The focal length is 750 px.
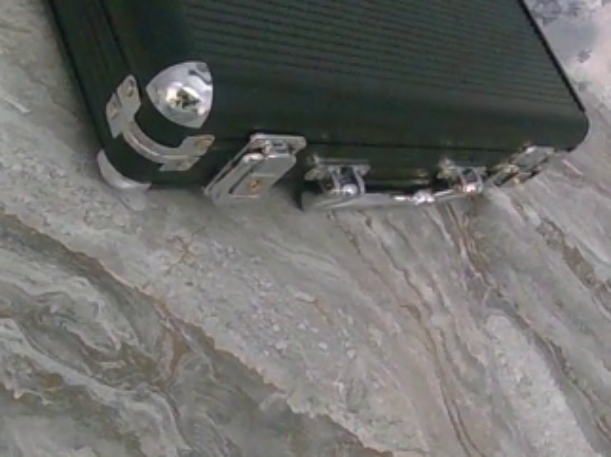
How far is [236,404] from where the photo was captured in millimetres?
276

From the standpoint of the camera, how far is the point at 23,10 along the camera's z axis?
308 millimetres

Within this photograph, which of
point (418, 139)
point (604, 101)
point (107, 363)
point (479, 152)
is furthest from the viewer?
point (604, 101)

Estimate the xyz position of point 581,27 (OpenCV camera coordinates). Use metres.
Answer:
(0.232, -0.168, 0.634)

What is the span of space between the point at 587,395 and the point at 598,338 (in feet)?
0.18

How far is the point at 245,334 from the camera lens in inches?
11.65

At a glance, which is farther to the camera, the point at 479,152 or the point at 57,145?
the point at 479,152

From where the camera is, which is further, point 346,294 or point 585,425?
point 585,425

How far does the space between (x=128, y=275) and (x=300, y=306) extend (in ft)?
0.26

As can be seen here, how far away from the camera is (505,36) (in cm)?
42.2

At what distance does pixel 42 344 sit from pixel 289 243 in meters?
0.13

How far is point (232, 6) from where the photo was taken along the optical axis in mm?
276

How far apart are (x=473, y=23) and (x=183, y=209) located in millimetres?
197

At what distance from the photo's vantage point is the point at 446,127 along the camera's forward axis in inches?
13.59

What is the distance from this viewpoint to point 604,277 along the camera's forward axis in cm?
51.5

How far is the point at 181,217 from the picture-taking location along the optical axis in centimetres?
30.6

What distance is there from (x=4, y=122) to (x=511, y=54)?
267mm

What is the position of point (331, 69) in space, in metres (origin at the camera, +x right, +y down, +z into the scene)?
(0.010, -0.061, 0.296)

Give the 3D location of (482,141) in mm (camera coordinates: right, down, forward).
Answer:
(88, -43, 373)

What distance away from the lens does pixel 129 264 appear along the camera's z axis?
0.28 metres

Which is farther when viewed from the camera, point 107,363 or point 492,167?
point 492,167

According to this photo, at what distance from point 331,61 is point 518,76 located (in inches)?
5.90

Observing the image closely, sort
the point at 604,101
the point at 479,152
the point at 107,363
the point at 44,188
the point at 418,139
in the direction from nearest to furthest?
1. the point at 107,363
2. the point at 44,188
3. the point at 418,139
4. the point at 479,152
5. the point at 604,101
